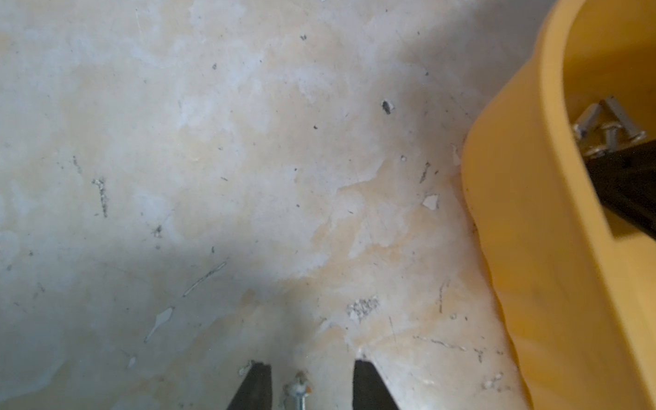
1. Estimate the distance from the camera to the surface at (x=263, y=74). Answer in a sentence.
Measured from the camera, the surface at (x=263, y=74) is 5.7 inches away.
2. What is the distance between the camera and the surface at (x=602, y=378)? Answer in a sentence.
The distance from the camera to the surface at (x=602, y=378) is 3.1 inches.
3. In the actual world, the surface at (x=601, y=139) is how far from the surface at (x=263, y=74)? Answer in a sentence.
The estimated distance from the surface at (x=263, y=74) to the surface at (x=601, y=139) is 6.4 inches.
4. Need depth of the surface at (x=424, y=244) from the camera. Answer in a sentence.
In camera coordinates, the surface at (x=424, y=244) has a depth of 5.3 inches.
